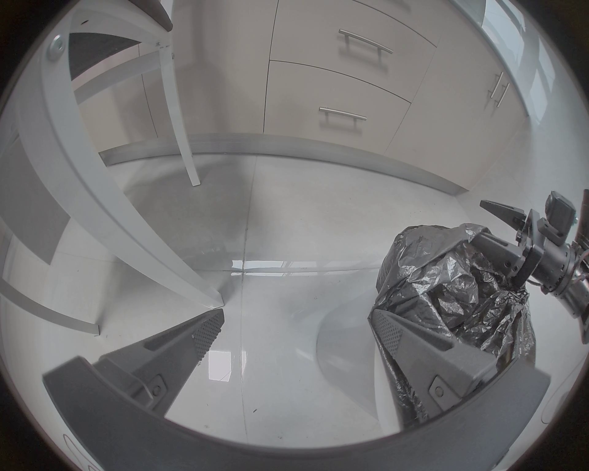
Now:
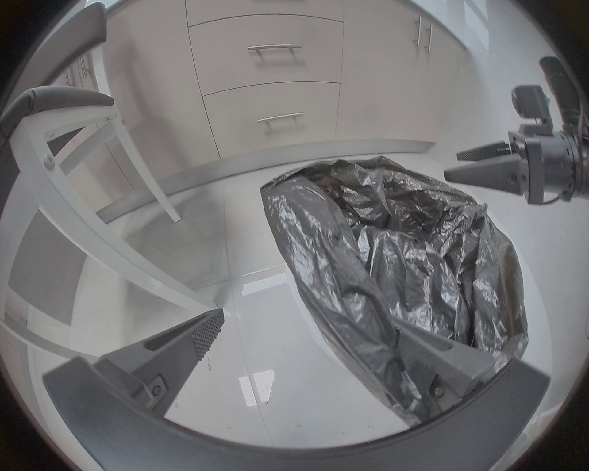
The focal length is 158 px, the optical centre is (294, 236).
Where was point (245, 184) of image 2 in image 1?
[280, 169]
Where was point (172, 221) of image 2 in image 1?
[190, 184]
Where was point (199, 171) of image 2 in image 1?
[234, 138]
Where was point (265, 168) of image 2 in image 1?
[304, 158]
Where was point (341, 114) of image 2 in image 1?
[400, 133]
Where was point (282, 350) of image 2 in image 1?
[282, 362]
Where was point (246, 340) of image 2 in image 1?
[246, 343]
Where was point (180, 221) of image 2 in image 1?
[199, 187]
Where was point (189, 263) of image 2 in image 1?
[198, 238]
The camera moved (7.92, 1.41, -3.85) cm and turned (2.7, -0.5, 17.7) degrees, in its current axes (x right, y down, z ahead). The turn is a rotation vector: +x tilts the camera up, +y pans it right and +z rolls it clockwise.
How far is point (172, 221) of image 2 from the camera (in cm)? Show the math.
Match in image 1: (190, 184)
Lens distortion: too large to triangulate
Depth by eye ≈ 49.0 cm
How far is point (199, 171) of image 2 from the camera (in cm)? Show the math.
Match in image 1: (234, 138)
Lens distortion: too large to triangulate
Depth by eye ≈ 56.7 cm
